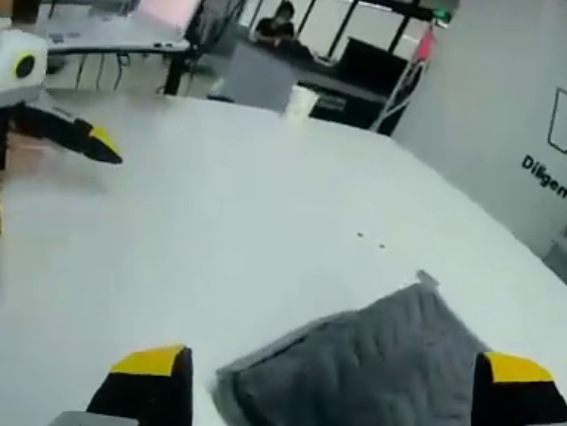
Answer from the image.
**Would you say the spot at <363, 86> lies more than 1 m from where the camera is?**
Yes.

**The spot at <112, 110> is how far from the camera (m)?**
0.488

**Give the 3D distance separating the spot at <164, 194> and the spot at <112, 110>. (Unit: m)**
0.273

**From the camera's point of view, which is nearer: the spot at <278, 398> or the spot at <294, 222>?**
spot at <278, 398>

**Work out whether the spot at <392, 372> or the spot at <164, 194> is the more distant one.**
spot at <164, 194>

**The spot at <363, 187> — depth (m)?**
0.588

